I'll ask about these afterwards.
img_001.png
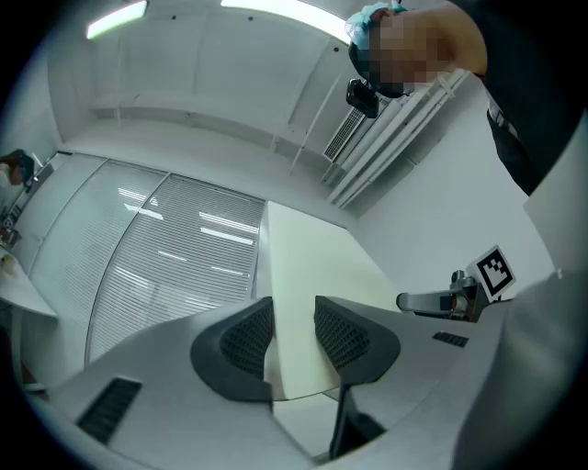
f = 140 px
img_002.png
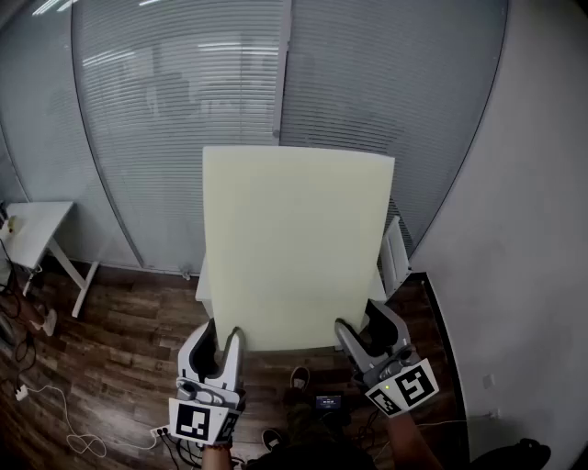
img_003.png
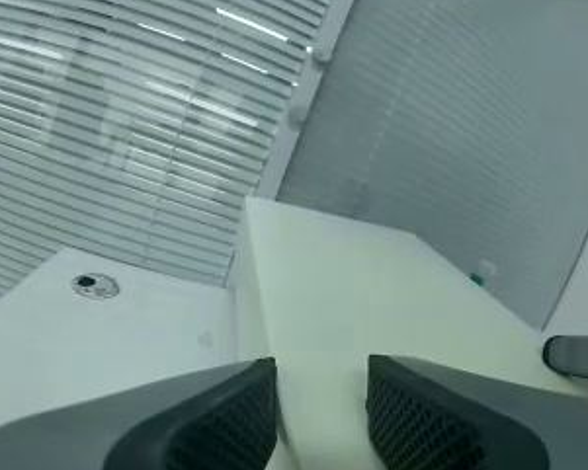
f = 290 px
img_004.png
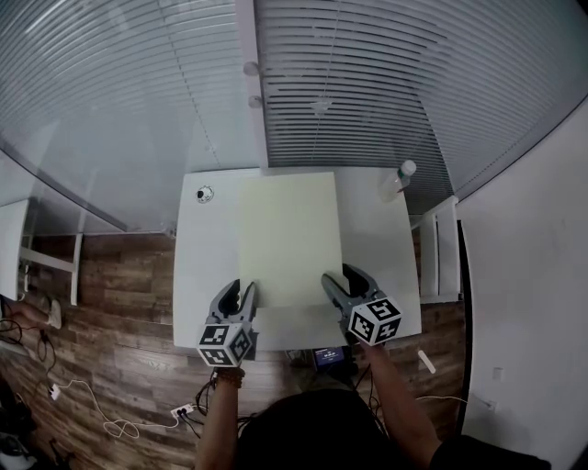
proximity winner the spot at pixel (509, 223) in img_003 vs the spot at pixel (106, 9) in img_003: the spot at pixel (106, 9) in img_003
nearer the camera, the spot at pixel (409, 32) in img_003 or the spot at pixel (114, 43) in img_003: the spot at pixel (114, 43) in img_003
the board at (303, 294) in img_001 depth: 0.4 feet
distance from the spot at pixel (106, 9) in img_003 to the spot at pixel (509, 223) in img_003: 3.2 feet
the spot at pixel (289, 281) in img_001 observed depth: 0.4 feet
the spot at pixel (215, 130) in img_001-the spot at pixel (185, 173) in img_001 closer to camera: the spot at pixel (185, 173) in img_001
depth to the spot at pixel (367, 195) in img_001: 6.7 feet
